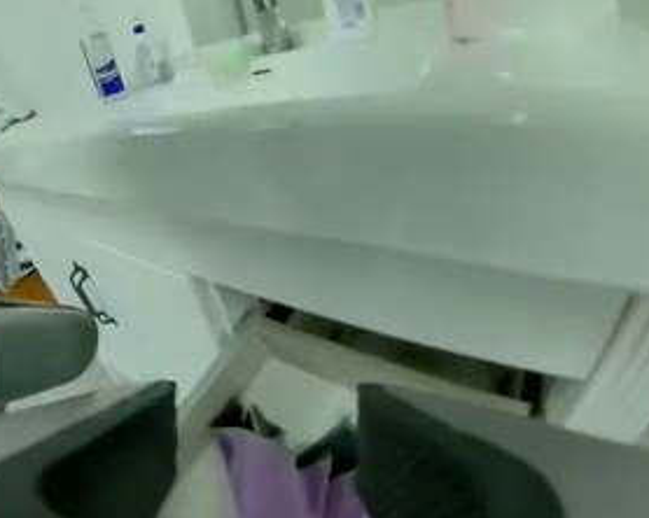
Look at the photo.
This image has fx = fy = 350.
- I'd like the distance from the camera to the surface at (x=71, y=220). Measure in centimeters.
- 35.7 cm
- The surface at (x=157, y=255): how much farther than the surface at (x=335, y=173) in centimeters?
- 18.1 cm
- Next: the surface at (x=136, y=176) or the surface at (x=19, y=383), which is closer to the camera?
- the surface at (x=19, y=383)
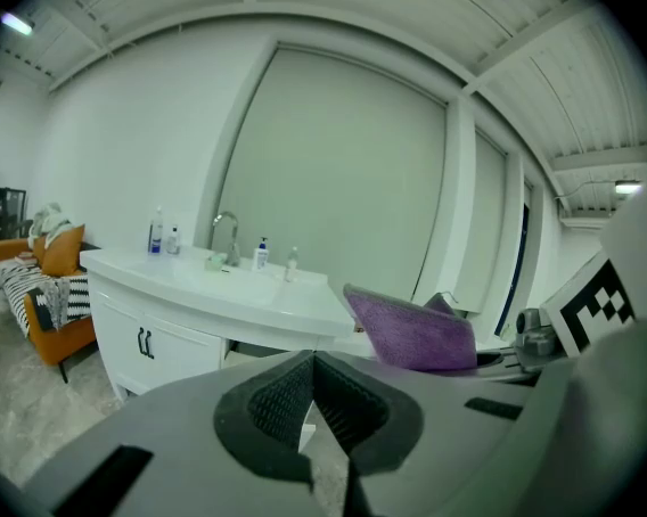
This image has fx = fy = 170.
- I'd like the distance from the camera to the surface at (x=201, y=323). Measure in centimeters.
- 41.0 cm
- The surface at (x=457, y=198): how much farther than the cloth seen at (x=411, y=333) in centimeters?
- 91.7 cm
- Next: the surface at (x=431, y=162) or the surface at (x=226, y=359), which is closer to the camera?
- the surface at (x=226, y=359)
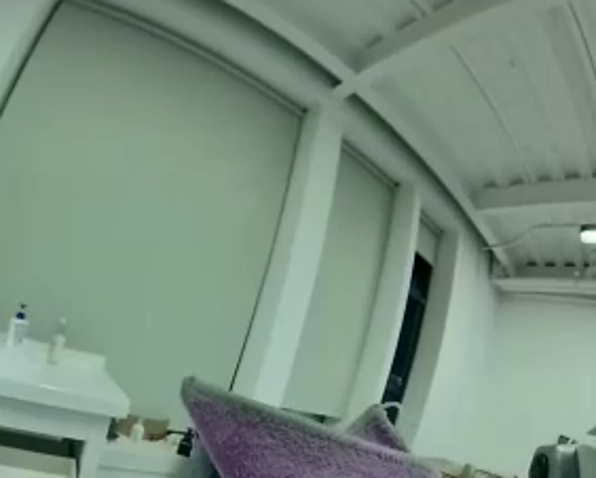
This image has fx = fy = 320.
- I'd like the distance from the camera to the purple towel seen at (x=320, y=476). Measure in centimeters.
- 11.1 cm
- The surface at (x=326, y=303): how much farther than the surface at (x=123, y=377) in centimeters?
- 91.0 cm
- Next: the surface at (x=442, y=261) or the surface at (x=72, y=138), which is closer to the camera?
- the surface at (x=72, y=138)
